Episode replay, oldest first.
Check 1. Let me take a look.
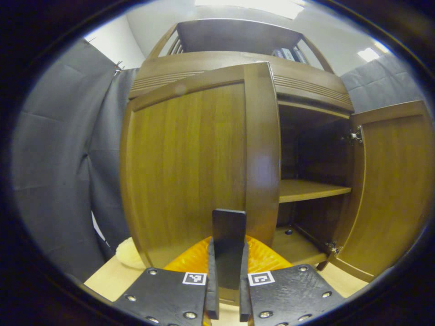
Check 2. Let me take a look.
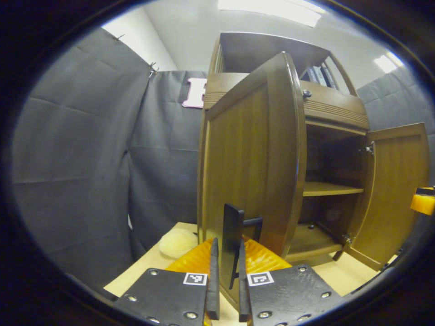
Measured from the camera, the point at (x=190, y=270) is 7.3 centimeters away.
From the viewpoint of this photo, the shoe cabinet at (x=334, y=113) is 33.6 centimeters away.
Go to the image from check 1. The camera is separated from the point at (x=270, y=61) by 27.3 centimeters.
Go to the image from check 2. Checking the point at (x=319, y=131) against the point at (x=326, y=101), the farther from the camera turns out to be the point at (x=319, y=131).
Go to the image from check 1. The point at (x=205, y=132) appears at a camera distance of 17.6 centimeters.
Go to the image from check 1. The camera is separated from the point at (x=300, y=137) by 59.6 centimeters.
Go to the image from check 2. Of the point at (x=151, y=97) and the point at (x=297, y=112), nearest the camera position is the point at (x=297, y=112).
